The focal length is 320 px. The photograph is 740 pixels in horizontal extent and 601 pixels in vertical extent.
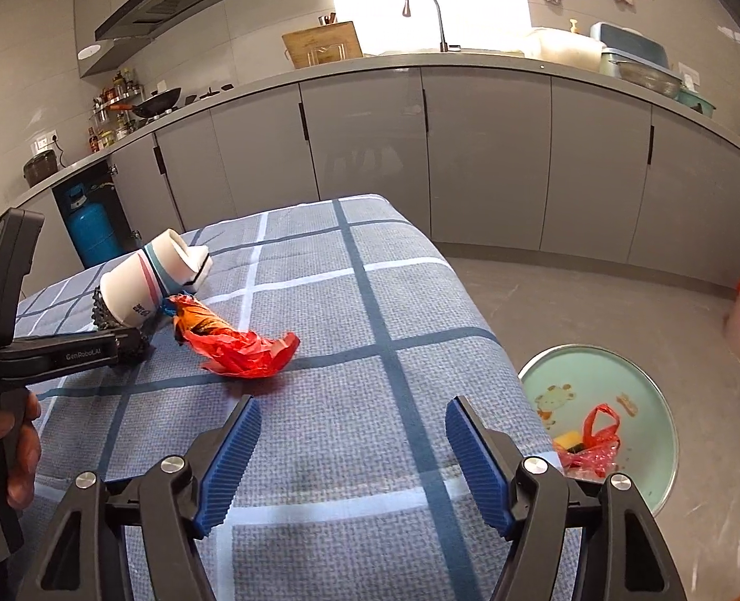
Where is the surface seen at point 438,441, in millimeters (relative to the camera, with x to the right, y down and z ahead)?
(36, 72, 154)

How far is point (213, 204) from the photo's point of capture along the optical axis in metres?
1.34

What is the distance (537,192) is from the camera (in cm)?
98.0

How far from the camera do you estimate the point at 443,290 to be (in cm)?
26.3

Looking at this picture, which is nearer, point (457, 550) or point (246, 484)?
point (457, 550)

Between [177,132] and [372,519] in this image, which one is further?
[177,132]

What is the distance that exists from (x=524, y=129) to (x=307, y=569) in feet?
3.77

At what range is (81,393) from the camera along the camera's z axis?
19.5cm

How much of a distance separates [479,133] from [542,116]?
23.0 cm

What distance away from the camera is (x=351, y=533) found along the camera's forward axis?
11.8 centimetres

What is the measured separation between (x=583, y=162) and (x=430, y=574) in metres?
1.19

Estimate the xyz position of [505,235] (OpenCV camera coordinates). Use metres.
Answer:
(0.504, -0.244, 1.117)

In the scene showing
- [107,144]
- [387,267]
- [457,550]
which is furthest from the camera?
[107,144]

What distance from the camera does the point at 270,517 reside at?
0.12 meters

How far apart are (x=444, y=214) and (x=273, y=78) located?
0.81 m

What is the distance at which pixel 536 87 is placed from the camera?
76.4 centimetres

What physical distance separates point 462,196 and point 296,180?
2.067ft

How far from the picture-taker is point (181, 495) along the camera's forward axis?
6.0 centimetres

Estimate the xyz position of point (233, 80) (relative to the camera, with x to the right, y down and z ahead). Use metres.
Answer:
(-0.756, -1.288, 1.436)

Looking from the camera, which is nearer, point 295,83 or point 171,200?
point 295,83

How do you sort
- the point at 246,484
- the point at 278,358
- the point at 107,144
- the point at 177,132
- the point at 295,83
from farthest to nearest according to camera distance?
the point at 107,144
the point at 177,132
the point at 295,83
the point at 278,358
the point at 246,484

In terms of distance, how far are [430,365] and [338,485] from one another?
0.307 feet

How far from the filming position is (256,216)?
44.8cm
